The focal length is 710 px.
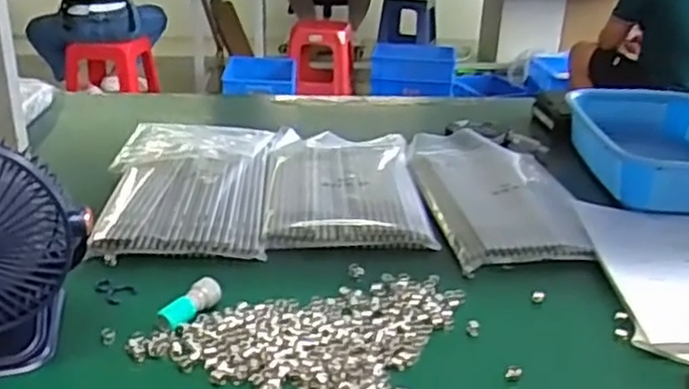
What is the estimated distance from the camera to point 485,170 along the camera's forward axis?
91.5cm

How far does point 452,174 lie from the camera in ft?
2.988

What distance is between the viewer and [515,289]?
69.9 cm

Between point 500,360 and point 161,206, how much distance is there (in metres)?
0.412

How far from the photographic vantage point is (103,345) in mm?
584

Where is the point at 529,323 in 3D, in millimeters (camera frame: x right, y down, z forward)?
(166, 115, 638)

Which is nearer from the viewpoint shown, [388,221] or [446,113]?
[388,221]

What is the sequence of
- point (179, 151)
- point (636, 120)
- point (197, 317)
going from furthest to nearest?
1. point (636, 120)
2. point (179, 151)
3. point (197, 317)

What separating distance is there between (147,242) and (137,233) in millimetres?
22

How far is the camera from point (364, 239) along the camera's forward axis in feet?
2.487

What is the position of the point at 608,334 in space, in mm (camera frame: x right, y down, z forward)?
(234, 124, 631)

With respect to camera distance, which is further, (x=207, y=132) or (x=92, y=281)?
(x=207, y=132)

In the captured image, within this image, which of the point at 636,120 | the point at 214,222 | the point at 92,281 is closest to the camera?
the point at 92,281

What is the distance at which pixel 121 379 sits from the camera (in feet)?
1.805

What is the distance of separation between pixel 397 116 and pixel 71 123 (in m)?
0.540

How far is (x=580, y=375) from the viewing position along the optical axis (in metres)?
0.569

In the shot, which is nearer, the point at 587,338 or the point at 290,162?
the point at 587,338

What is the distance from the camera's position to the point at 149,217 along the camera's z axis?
0.768 meters

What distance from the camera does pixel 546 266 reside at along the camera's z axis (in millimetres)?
743

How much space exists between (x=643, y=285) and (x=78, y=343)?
0.512 m

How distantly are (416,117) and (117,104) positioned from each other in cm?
50.3

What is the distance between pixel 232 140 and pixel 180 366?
1.493 feet

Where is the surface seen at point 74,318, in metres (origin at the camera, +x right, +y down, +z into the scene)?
(-0.236, 0.108, 0.620)
